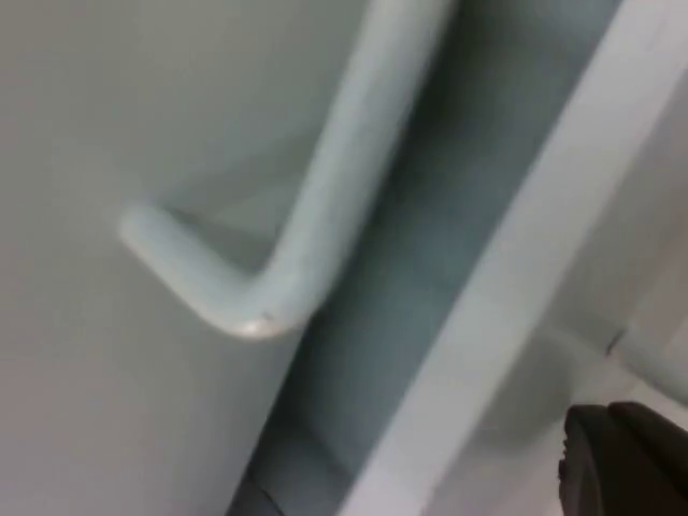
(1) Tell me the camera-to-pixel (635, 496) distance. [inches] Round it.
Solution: Approximately 3 inches.
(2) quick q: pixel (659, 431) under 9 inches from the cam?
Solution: Yes.
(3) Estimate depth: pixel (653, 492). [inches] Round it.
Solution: Approximately 3 inches.
